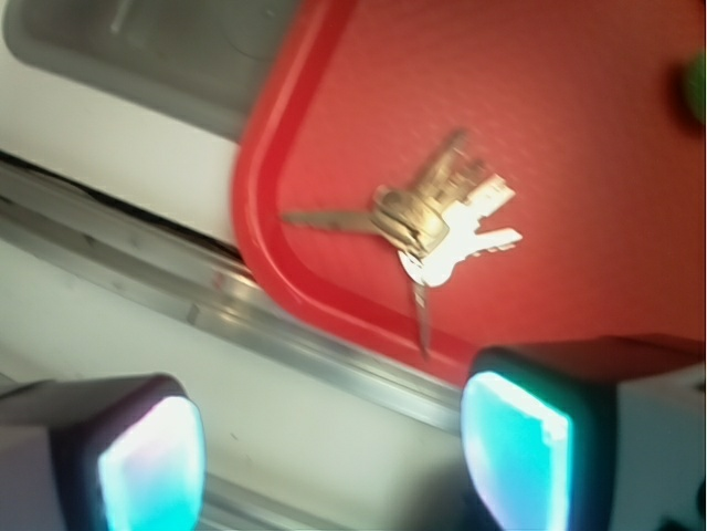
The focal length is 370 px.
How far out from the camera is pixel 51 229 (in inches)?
6.87

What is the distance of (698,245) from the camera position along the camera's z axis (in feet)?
0.517

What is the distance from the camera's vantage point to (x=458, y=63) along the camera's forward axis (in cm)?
15.7

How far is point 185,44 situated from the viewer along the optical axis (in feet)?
0.537

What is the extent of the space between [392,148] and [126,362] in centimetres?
16.6

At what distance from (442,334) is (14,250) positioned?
0.221 metres

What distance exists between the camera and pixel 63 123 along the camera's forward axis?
6.71 inches

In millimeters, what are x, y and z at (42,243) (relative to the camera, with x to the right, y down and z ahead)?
(-150, -14, 176)

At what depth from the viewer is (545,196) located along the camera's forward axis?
16.0cm

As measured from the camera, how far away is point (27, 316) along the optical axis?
0.592 feet

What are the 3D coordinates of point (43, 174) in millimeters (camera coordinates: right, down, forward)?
(-148, -49, 173)

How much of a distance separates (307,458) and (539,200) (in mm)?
164

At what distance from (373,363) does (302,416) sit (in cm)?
4.5

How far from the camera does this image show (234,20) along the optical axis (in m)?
0.161

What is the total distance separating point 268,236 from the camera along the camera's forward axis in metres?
0.159

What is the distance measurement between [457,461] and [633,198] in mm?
150

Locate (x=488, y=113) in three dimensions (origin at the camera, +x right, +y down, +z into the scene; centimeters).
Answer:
(6.8, -7.0, 15.8)

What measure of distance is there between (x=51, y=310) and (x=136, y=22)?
0.492 feet
